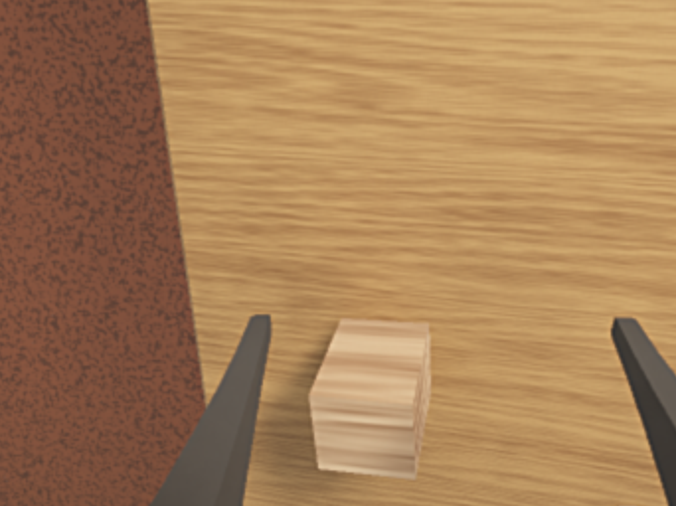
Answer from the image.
Q1. Given the gripper's current pointing direction, how far ahead of the fingertips is the block at column 372, row 398 in centimeters? No need to be exact.
A1. 3

Q2. Moving forward 5 cm along where it's aimed, does the hand stay short of point column 423, row 228?
A2. Yes

Q3. Looking down the gripper's axis, how far ahead of the tips is point column 402, row 317 in centimeters? No need to be exact.
A3. 7

